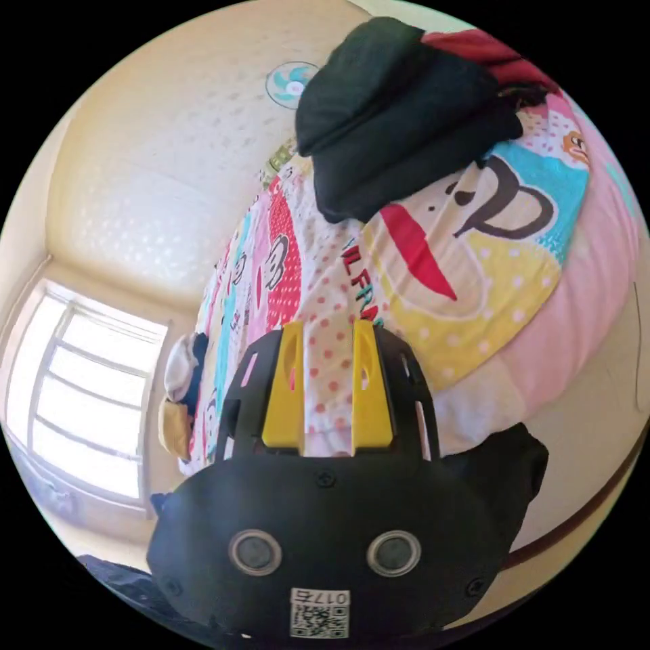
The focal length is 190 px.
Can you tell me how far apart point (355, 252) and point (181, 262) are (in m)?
2.429

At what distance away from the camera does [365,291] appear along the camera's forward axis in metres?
0.197

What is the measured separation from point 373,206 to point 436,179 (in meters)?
0.093

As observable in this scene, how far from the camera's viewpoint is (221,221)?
159.4cm

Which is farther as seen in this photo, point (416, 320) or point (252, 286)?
point (252, 286)

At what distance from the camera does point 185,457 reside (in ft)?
2.251

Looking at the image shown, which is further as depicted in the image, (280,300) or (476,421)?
(280,300)

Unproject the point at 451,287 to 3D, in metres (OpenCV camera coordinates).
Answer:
(0.107, -0.036, 0.134)

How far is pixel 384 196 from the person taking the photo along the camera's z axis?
0.195 meters

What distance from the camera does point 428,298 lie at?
14.4cm

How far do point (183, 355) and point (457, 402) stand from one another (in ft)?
3.570

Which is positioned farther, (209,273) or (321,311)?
(209,273)

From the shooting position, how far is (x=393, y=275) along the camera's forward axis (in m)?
0.177

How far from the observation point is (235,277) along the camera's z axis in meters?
0.839

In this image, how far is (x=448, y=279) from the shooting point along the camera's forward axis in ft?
0.449

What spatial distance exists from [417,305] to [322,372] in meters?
0.114

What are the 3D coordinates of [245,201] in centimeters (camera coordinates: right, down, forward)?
(-75.0, -125.9, 151.1)

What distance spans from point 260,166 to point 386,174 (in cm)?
181.1

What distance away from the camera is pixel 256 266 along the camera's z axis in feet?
2.133

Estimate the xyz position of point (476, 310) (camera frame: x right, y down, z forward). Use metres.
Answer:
(0.119, -0.016, 0.119)

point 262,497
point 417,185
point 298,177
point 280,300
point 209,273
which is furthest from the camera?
point 209,273

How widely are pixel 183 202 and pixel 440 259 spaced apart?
7.221ft

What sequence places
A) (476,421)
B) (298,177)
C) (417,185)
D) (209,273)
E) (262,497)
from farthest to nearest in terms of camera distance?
(209,273)
(298,177)
(417,185)
(476,421)
(262,497)
